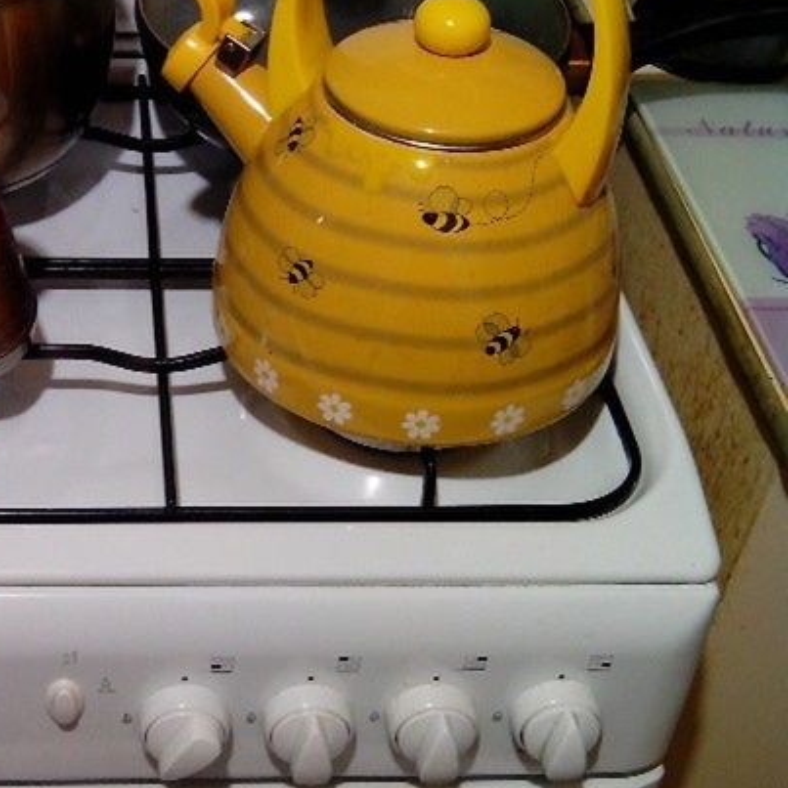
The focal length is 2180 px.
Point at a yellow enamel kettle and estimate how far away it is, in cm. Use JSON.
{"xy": [415, 188], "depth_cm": 94.0}
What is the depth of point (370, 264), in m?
0.945
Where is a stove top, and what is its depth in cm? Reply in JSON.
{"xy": [108, 423], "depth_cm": 104.6}
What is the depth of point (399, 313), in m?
0.944
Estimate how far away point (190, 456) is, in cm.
102.8
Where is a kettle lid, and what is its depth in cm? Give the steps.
Position in the image: (444, 79)
Edge pixels: (325, 65), (566, 92)
Size in the image = sqrt((566 - 325)**2 + (92 - 65)**2) = 243 px
Physical size ~ 10.7 cm
Distance from the camera = focal length * physical size / size in the image = 2180 * 10.7 / 243 = 96.0 cm
